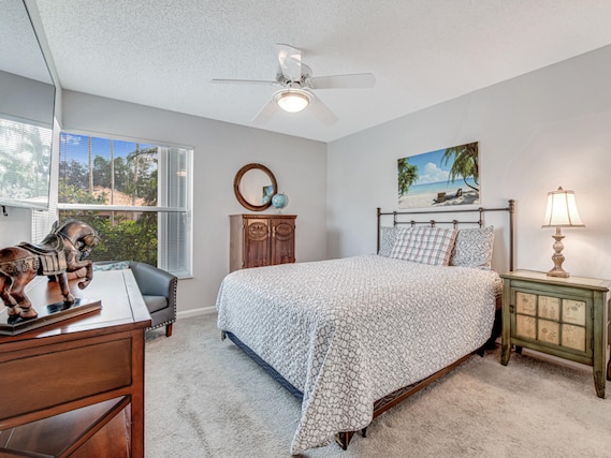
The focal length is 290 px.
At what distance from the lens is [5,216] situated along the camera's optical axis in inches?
57.2

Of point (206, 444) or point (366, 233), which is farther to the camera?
point (366, 233)

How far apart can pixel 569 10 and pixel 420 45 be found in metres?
0.93

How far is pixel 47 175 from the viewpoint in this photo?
1821 millimetres

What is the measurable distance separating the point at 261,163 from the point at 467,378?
3.63 meters

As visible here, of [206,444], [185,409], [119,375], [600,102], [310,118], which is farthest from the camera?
[310,118]

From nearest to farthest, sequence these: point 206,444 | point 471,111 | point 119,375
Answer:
point 119,375 → point 206,444 → point 471,111

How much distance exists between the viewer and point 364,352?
1.59 meters

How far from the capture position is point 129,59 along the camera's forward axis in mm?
2531

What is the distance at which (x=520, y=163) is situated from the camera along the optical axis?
2874 mm

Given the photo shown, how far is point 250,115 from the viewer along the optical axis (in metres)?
3.86

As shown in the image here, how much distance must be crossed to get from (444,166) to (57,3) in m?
3.69

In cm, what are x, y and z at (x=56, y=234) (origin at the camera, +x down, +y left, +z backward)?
(2, 96, -112)

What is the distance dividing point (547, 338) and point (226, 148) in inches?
161

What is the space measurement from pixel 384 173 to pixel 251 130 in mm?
2060

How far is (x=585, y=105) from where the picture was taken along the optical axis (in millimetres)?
2475

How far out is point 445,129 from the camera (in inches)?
136

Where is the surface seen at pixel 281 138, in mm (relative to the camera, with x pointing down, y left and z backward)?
(-1443, 376, -4634)

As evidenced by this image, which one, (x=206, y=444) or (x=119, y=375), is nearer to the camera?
(x=119, y=375)

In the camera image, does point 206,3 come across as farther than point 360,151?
No

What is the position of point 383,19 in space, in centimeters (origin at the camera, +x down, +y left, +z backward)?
(-146, -55, -202)

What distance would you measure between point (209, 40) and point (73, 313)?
215 cm

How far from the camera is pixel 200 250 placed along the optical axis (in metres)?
3.93
